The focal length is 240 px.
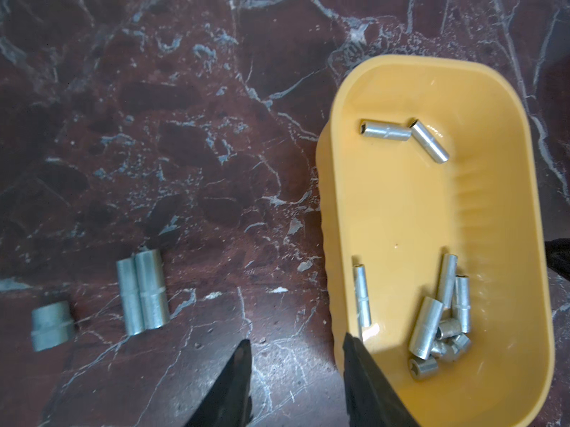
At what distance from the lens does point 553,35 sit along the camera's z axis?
0.277 m

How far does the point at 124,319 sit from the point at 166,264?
40 millimetres

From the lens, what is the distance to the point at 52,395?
0.529 ft

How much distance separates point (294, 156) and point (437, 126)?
14.2cm

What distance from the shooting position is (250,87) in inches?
7.71

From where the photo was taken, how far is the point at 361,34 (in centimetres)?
21.9

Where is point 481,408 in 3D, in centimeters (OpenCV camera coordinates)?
(15.0, 13.9, 17.3)

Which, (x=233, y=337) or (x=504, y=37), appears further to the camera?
(x=504, y=37)

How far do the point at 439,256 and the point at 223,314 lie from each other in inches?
7.92

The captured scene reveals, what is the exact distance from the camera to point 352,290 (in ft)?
0.446

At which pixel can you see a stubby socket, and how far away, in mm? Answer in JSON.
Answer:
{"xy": [52, 325], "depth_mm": 150}

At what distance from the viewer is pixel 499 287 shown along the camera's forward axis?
0.192 meters

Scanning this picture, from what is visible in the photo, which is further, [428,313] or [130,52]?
[428,313]

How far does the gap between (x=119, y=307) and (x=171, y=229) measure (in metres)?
0.059

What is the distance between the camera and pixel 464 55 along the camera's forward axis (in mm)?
246

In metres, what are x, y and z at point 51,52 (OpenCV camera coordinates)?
(-0.155, -0.101, 0.169)

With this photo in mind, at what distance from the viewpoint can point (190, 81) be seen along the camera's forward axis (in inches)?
7.34

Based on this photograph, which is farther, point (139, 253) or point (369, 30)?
point (369, 30)
